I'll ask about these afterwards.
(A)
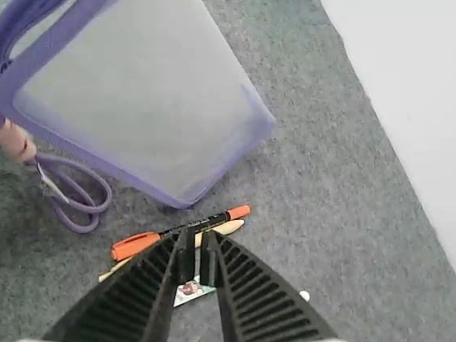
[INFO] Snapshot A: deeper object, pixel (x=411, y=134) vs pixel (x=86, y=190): Pixel (x=411, y=134).
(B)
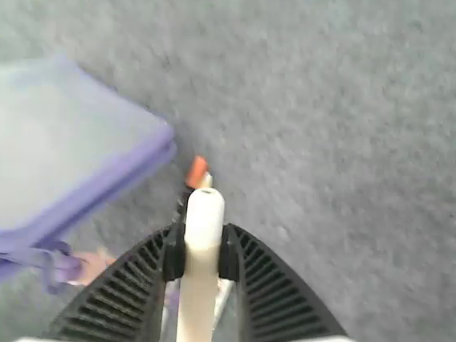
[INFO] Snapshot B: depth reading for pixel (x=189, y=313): 13.2 cm.
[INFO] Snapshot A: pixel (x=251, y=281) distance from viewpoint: 10.1 cm.
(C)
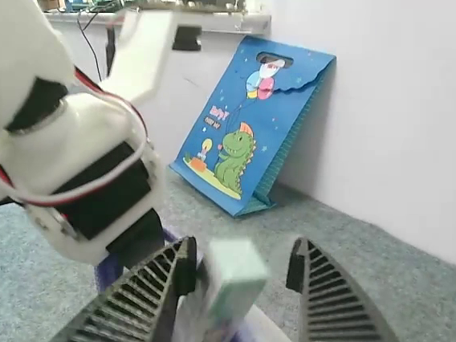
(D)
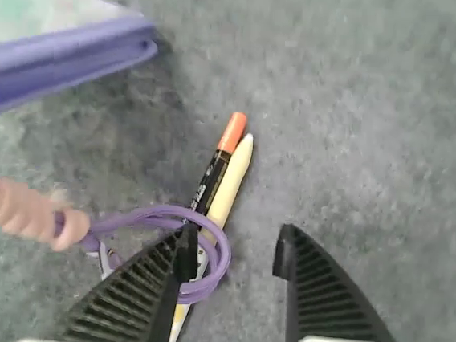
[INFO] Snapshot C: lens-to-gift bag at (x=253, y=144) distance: 54.8 cm.
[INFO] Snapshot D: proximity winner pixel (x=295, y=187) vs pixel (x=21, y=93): Pixel (x=21, y=93).
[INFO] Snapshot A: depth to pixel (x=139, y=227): 31.6 cm.
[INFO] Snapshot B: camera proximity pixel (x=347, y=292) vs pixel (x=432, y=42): Pixel (x=347, y=292).
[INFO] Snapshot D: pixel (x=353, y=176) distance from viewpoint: 21.0 cm.
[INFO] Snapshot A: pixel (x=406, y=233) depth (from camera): 48.4 cm.
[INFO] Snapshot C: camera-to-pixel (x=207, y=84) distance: 73.4 cm.
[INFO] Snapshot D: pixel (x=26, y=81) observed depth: 15.1 cm.
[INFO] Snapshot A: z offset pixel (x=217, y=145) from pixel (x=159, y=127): 6.2 cm.
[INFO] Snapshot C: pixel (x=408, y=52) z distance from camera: 43.7 cm.
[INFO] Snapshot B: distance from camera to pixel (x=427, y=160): 31.2 cm.
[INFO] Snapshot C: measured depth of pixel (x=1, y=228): 49.0 cm.
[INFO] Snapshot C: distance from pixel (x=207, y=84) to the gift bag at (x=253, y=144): 24.3 cm.
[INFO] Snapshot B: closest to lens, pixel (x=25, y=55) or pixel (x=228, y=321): Pixel (x=228, y=321).
